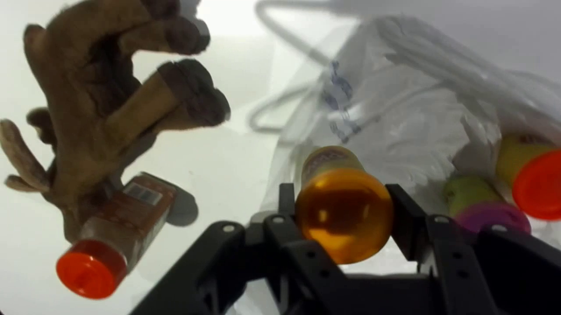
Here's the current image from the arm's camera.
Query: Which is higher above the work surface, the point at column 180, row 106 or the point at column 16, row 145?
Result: The point at column 16, row 145 is higher.
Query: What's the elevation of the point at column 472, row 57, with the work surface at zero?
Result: It's 0 mm up.
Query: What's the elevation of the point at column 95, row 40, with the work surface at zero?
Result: It's 45 mm up.
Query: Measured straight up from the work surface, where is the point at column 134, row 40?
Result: It's 25 mm up.
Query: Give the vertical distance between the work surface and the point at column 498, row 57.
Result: It's 0 mm up.
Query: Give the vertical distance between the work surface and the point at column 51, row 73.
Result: Its height is 51 mm.
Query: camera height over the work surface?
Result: The camera is at 253 mm.
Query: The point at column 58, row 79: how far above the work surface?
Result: Its height is 52 mm.
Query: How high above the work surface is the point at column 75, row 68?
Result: Its height is 49 mm.
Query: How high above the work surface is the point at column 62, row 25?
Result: Its height is 49 mm.
